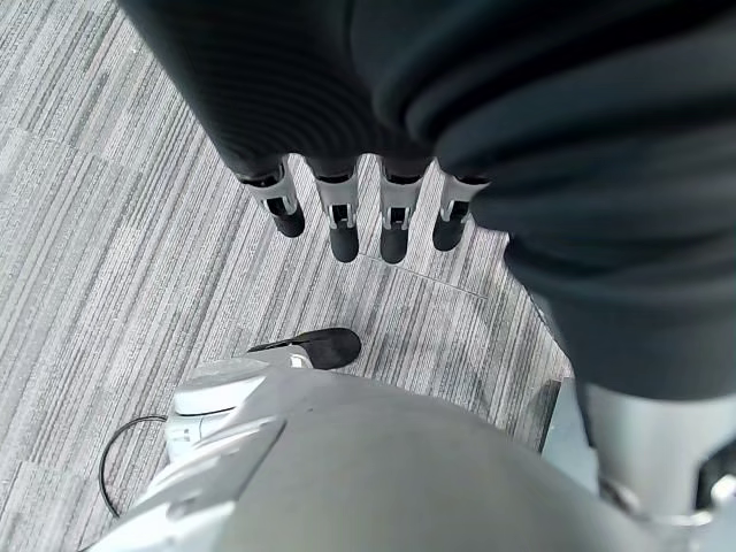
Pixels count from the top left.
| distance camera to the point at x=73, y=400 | 461 mm. |
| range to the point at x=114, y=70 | 511 mm. |
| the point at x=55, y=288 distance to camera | 470 mm. |
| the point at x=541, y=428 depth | 591 mm. |
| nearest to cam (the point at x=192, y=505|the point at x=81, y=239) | The point at x=192, y=505. |
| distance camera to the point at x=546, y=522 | 82 mm. |
